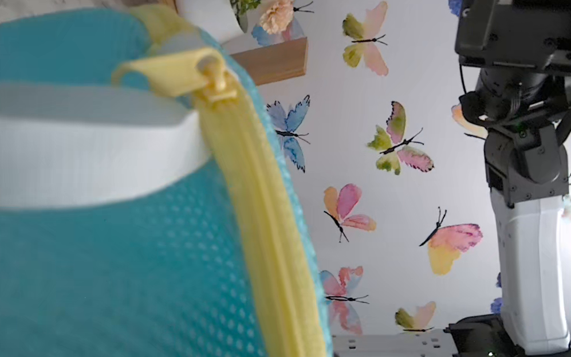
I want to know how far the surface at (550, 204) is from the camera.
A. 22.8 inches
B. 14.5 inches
B
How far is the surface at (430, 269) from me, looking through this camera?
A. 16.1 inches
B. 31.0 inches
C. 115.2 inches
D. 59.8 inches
B
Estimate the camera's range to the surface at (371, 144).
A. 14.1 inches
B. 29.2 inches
B
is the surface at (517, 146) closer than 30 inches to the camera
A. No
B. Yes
B
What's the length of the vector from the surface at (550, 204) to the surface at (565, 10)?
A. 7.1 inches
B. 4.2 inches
A
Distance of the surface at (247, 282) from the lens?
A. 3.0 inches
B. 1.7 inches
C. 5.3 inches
A
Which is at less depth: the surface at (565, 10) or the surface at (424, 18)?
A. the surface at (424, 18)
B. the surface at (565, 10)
B
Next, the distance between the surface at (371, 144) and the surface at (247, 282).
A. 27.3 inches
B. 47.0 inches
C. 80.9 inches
A
